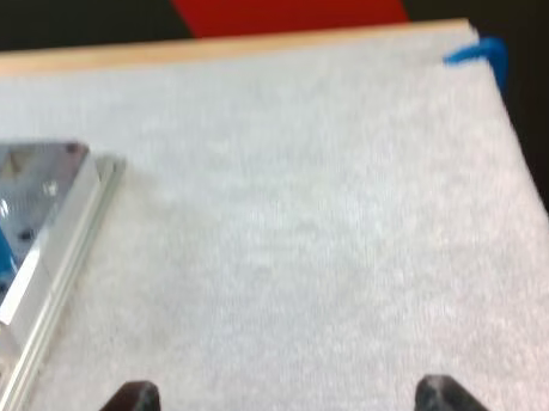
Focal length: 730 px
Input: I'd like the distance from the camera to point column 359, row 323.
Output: 447 mm.
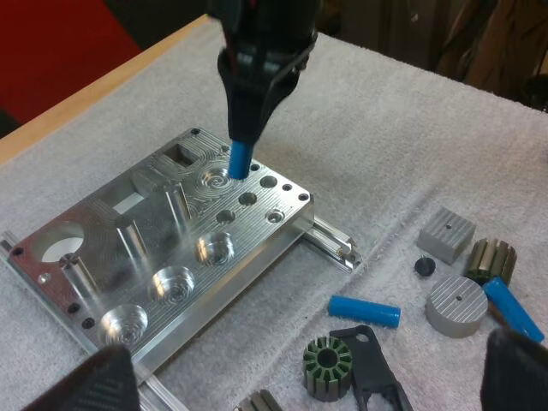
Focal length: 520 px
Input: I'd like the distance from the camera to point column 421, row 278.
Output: 500 mm.
